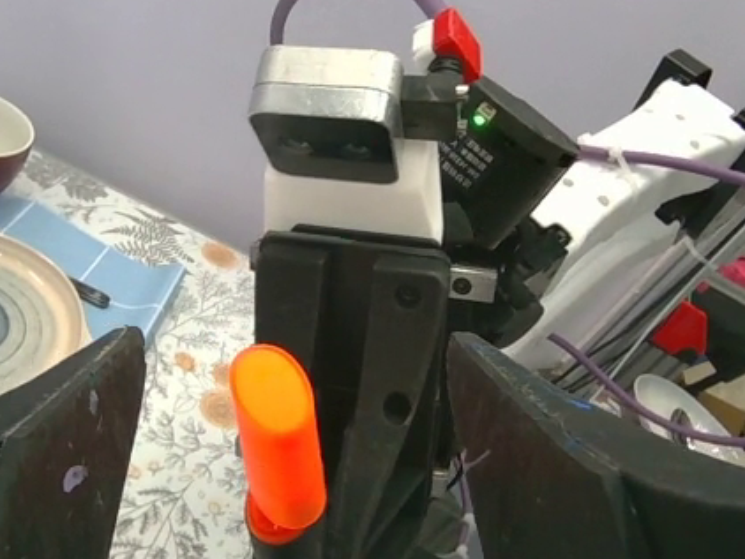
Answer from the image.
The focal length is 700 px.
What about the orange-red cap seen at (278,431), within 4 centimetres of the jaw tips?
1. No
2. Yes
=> 2.
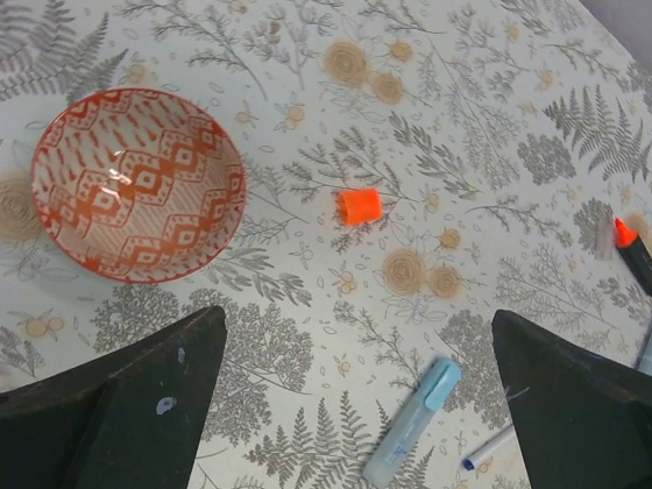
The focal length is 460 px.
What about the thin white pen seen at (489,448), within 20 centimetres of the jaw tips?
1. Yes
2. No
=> 2.
